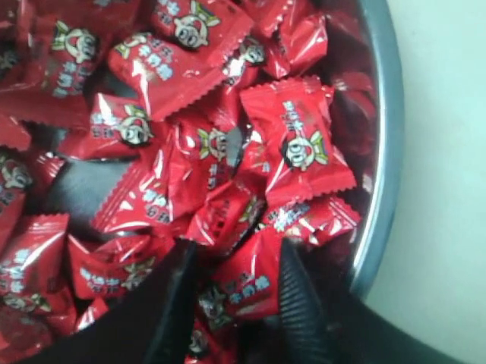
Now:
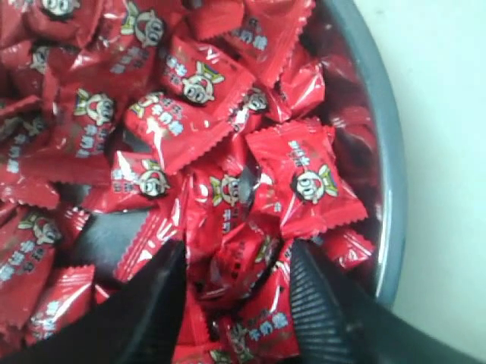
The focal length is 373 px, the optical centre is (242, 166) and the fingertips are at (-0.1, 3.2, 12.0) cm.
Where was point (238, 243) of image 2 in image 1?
[222, 201]
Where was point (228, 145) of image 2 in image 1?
[219, 96]
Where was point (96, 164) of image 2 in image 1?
[75, 105]
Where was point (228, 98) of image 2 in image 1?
[223, 44]
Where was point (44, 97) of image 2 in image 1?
[19, 26]
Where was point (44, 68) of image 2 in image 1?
out of view
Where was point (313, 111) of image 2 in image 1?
[313, 68]
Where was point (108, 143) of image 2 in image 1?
[89, 85]
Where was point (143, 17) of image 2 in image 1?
out of view
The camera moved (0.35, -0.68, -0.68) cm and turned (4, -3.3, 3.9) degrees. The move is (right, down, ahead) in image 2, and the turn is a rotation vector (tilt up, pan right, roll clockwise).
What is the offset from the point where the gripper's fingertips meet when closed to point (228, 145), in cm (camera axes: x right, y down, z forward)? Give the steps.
In image 1: (219, 96)
Lens distortion: small
With the camera's turn undone = (219, 96) rotated by (-4, 3.3, -3.9) degrees = (237, 124)
Parallax in y = 124 - 145 = -21 px
Pixels from centre = 124 - 166 = -42 px
Depth = (focal length · move down - pixels from centre · move ahead) / parallax = (373 · (-0.68) - (-42) · (-0.68)) / (-21) = (-253.64 - 28.56) / (-21) = -282.2 / (-21) = 13.4 cm
Right of the camera = (x - centre x) · depth / focal length = (228 - 242) · 13.4 / 373 = -0.5 cm
Down from the camera = (y - centre y) · depth / focal length = (145 - 166) · 13.4 / 373 = -0.8 cm
Offset = (right, down, depth) - fingertips = (-0.5, -0.8, 13.4) - (-0.1, 3.2, 12.0) = (-0.4, -4.0, 1.4) cm
If I closed now, would that point be between the fingertips? no
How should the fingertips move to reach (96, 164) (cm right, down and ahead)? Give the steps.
In image 1: (75, 105)
Lens distortion: small
With the camera's turn undone = (75, 105) rotated by (-4, 3.3, -3.9) degrees = (99, 143)
Parallax in y = 143 - 164 = -21 px
Pixels from centre = 143 - 166 = -23 px
Depth = (focal length · move down - pixels from centre · move ahead) / parallax = (373 · (-0.68) - (-23) · (-0.68)) / (-21) = (-253.64 - 15.64) / (-21) = -269.28 / (-21) = 12.8 cm
Right of the camera = (x - centre x) · depth / focal length = (96 - 242) · 12.8 / 373 = -5.0 cm
Down from the camera = (y - centre y) · depth / focal length = (164 - 166) · 12.8 / 373 = -0.1 cm
Offset = (right, down, depth) - fingertips = (-5.0, -0.1, 12.8) - (-0.1, 3.2, 12.0) = (-4.9, -3.3, 0.8) cm
If I closed now, would that point be between the fingertips? no
